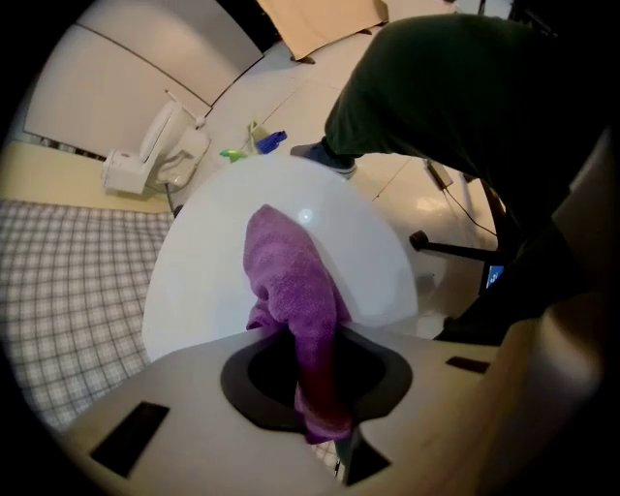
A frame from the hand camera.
- dist the point at column 282, row 283 to the purple cloth at column 294, row 291 (m): 0.010
- range to the point at column 381, row 212 (m): 0.524
- which farther the purple cloth at column 294, row 291 or the point at column 263, row 118: point at column 263, row 118
